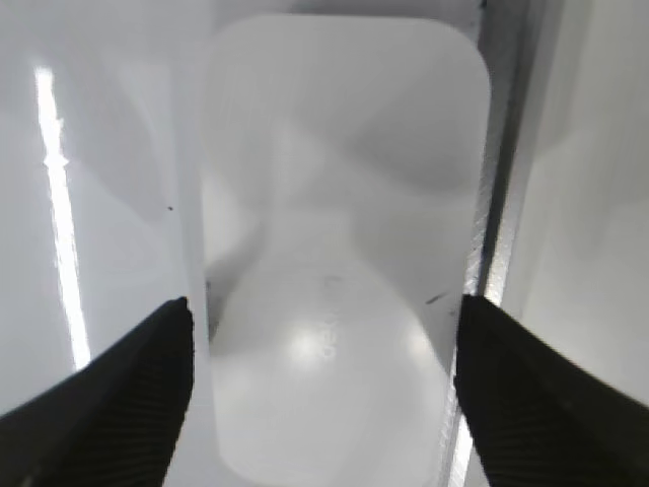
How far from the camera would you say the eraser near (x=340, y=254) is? 106 millimeters
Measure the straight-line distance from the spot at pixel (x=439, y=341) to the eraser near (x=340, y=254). 30 millimeters
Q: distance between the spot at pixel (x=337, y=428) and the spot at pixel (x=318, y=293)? 39 millimeters
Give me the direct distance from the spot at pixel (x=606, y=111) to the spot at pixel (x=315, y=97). 78 millimeters
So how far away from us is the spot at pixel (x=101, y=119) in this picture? 132 millimeters
